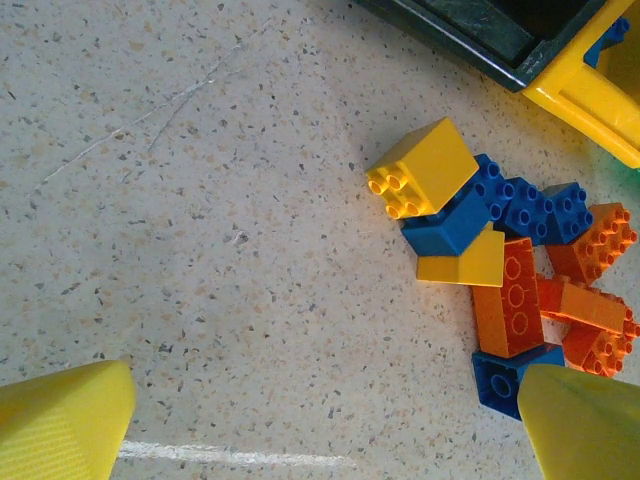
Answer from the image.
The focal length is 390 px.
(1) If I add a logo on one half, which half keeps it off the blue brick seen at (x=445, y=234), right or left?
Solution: left
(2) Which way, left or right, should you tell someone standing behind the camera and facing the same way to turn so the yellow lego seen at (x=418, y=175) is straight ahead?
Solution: right
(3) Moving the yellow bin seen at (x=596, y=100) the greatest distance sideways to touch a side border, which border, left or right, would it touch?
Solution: left
